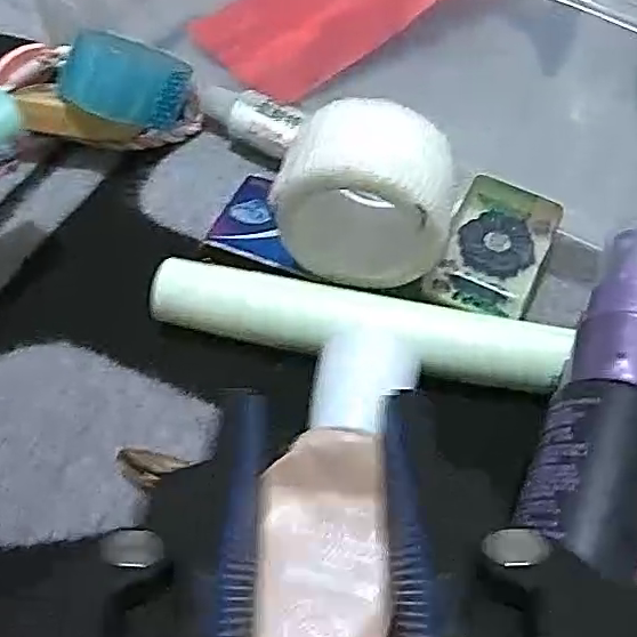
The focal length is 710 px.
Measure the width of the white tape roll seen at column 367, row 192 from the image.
about 3.8 cm
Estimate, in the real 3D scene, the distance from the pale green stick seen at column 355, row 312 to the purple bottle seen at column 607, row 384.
about 5.7 cm
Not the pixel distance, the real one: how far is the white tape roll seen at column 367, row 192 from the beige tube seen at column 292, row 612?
about 8.1 cm
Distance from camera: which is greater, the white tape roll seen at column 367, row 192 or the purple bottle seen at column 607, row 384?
the white tape roll
